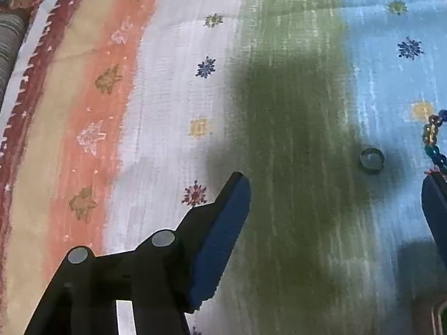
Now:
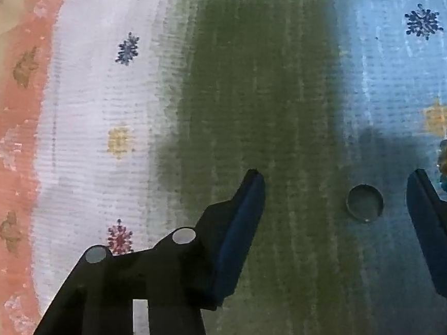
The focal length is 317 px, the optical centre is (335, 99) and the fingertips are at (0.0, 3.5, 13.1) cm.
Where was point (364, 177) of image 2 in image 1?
[371, 143]
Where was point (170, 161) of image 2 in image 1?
[240, 137]
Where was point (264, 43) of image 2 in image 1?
[304, 64]
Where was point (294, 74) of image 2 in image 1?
[324, 83]
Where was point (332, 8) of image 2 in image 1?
[348, 42]
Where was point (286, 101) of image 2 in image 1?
[319, 99]
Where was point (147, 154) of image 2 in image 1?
[222, 134]
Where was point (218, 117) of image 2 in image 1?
[275, 108]
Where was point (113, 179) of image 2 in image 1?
[193, 153]
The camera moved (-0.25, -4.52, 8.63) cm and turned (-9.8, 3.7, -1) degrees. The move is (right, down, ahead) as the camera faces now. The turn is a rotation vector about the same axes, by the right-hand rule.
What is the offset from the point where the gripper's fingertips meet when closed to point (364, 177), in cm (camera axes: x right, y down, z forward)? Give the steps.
Match in image 1: (371, 143)
Lens distortion: small
With the camera's turn undone = (371, 143) rotated by (9.8, -3.7, 1) degrees = (350, 89)
Disparity in y = 89 - 177 = -88 px
Pixels from centre = 89 - 99 = -10 px
Depth = (focal length · move down - pixels from centre · move ahead) / disparity = (317 · (-4.52) - (-10) · 8.63) / (-88) = (-1432.84 - (-86.3)) / (-88) = -1346.54 / (-88) = 15.3 cm
Right of the camera = (x - centre x) · depth / focal length = (364 - 335) · 15.3 / 317 = 1.4 cm
Down from the camera = (y - centre y) · depth / focal length = (177 - 99) · 15.3 / 317 = 3.8 cm
From the fingertips = (right, down, depth) - fingertips = (1.4, 3.8, 15.3) - (0.0, 3.5, 13.1) = (1.4, 0.3, 2.2) cm
Between the fingers? no
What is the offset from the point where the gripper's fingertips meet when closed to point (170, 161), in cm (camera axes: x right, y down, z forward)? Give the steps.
Match in image 1: (240, 137)
Lens distortion: noticeable, but triangulation still works here
With the camera's turn undone = (240, 137) rotated by (9.8, -3.7, 1) degrees = (218, 81)
Disparity in y = 81 - 161 = -80 px
Pixels from centre = 81 - 99 = -18 px
Depth = (focal length · move down - pixels from centre · move ahead) / disparity = (317 · (-4.52) - (-18) · 8.63) / (-80) = (-1432.84 - (-155.34)) / (-80) = -1277.5 / (-80) = 16.0 cm
Right of the camera ≈ -9.4 cm
Down from the camera ≈ 3.5 cm
From the fingertips = (right, down, depth) - fingertips = (-9.4, 3.5, 16.0) - (0.0, 3.5, 13.1) = (-9.4, 0.0, 2.9) cm
Between the fingers? no
